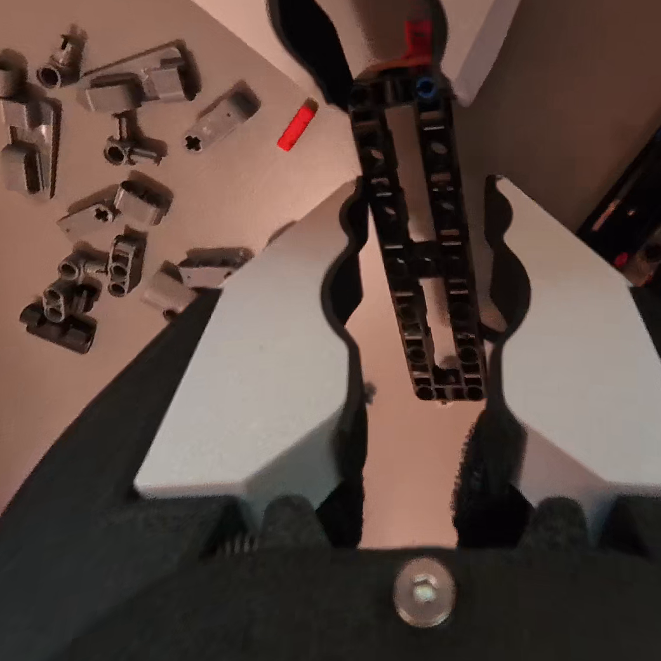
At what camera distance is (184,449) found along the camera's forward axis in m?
0.075

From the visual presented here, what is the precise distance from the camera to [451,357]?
0.610ft

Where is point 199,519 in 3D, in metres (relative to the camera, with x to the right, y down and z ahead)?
(-0.014, 0.020, 0.068)

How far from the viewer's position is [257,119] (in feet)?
0.503

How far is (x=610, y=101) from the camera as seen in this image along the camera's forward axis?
0.122m

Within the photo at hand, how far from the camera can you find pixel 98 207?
0.593 feet

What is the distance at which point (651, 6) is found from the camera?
105mm

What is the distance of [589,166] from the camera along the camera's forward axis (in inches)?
5.29

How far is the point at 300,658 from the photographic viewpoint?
5.2 cm

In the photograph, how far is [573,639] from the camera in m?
0.048
